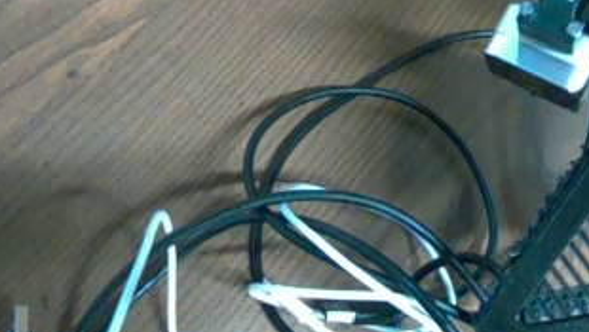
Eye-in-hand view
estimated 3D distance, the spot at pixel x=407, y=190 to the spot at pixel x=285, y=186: 6.2 centimetres.
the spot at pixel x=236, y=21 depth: 32.4 centimetres.
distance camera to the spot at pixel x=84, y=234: 26.9 centimetres.
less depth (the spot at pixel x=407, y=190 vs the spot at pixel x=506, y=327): The spot at pixel x=506, y=327.
